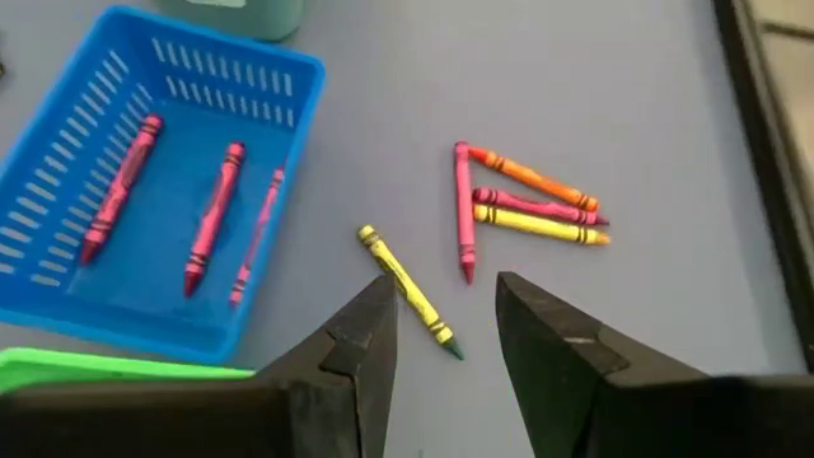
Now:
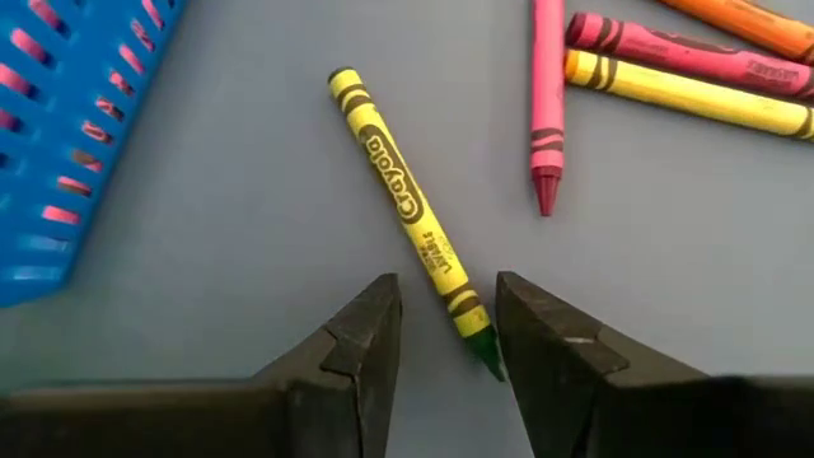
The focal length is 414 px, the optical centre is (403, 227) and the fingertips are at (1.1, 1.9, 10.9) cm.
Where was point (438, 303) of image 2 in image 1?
[425, 328]
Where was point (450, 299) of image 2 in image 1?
[431, 326]
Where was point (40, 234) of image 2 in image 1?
[224, 319]
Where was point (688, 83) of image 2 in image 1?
[529, 218]
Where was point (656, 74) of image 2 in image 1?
[515, 215]
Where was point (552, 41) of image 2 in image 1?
[467, 202]
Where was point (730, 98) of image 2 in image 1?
[548, 225]
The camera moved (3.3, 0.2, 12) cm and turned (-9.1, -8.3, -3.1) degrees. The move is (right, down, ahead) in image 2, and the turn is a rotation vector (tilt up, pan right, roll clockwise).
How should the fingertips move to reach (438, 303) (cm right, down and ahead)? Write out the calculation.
In image 1: (425, 328)
Lens distortion: small
Corrected for the turn = (425, 328) rotated by (9.1, 8.3, 3.1) degrees = (481, 264)
Parallax in x = 481 - 438 = 43 px
Pixels from centre = 481 - 403 = 78 px
Depth = (focal length * move right - pixels from centre * move ahead) / parallax = (414 * 3.3 - 78 * 12) / 43 = (1366.2 - 936) / 43 = 430.2 / 43 = 10.0 cm
Right of the camera = (x - centre x) * depth / focal length = (438 - 403) * 10.0 / 414 = 0.8 cm
Down from the camera = (y - centre y) * depth / focal length = (303 - 227) * 10.0 / 414 = 1.8 cm
Offset = (right, down, depth) - fingertips = (0.8, 1.8, 10.0) - (1.1, 1.9, 10.9) = (-0.3, -0.1, -0.9) cm
Is that point where the fingertips would close? yes
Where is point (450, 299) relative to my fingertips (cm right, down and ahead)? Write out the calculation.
In image 1: (431, 326)
Lens distortion: small
Corrected for the turn = (431, 326) rotated by (9.1, 8.3, 3.1) degrees = (487, 263)
Parallax in x = 487 - 450 = 37 px
Pixels from centre = 487 - 403 = 84 px
Depth = (focal length * move right - pixels from centre * move ahead) / parallax = (414 * 3.3 - 84 * 12) / 37 = (1366.2 - 1008) / 37 = 358.2 / 37 = 9.7 cm
Right of the camera = (x - centre x) * depth / focal length = (450 - 403) * 9.7 / 414 = 1.1 cm
Down from the camera = (y - centre y) * depth / focal length = (299 - 227) * 9.7 / 414 = 1.7 cm
Offset = (right, down, depth) - fingertips = (1.1, 1.7, 9.7) - (1.1, 1.9, 10.9) = (0.0, -0.2, -1.2) cm
Is that point where the fingertips would close? yes
